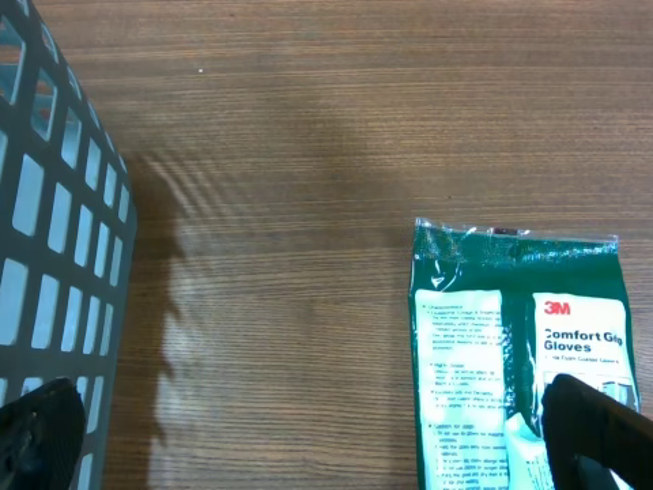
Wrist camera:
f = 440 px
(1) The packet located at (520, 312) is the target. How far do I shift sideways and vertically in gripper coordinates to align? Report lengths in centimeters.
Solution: right by 12.5, down by 8.1
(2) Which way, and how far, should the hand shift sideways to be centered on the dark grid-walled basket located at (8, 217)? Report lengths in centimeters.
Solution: left by 9.8
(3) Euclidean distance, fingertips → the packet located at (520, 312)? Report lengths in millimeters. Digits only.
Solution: 213
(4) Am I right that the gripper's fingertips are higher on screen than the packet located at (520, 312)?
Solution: no
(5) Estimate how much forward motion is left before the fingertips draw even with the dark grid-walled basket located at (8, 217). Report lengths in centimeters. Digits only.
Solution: 6.1
